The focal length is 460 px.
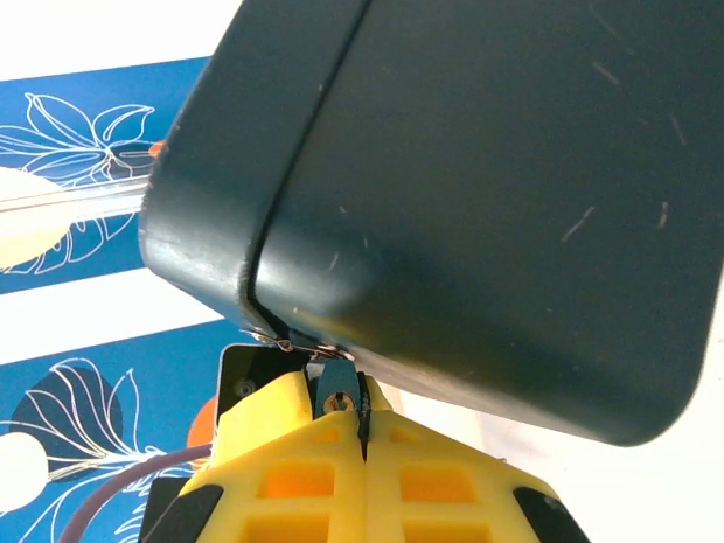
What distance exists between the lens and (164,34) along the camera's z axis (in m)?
0.47

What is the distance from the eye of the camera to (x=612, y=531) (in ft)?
0.65

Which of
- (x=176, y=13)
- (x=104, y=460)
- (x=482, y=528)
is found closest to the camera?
(x=482, y=528)

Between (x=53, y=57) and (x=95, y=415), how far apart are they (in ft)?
1.58

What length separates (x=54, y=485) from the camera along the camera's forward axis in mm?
642

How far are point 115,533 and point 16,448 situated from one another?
186mm

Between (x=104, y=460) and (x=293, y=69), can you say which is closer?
(x=293, y=69)

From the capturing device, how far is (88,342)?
69.4 centimetres

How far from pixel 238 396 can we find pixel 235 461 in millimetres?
129

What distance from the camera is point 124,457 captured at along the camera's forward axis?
65.9 centimetres

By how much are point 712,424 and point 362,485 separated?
0.427ft

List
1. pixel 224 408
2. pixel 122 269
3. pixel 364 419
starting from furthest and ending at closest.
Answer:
pixel 122 269 > pixel 224 408 > pixel 364 419

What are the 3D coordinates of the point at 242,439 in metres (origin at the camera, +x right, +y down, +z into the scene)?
(-0.030, 0.042, 0.115)

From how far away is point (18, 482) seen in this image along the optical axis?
25.15 inches

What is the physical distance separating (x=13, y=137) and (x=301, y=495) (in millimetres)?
689

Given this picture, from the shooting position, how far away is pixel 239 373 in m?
0.20

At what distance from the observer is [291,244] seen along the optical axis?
2.31 inches

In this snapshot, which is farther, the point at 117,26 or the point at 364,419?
the point at 117,26

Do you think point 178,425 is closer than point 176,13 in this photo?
No

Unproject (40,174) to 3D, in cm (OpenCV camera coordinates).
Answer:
(-46.8, -14.1, 65.9)

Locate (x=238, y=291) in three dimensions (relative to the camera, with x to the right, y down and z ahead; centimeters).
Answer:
(-1.6, 0.3, 6.1)

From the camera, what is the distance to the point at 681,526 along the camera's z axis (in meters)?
0.16

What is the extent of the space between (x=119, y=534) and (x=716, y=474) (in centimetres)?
73.4
